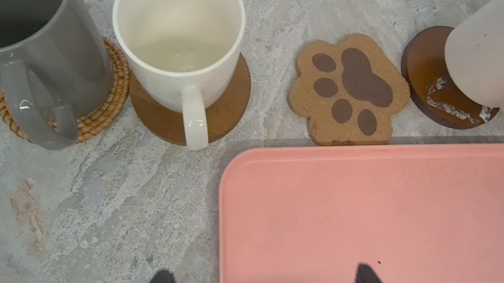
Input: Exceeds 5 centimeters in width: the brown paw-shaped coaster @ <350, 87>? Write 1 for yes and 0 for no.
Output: 1
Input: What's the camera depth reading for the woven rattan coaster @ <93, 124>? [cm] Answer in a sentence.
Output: That's 27.8 centimeters.
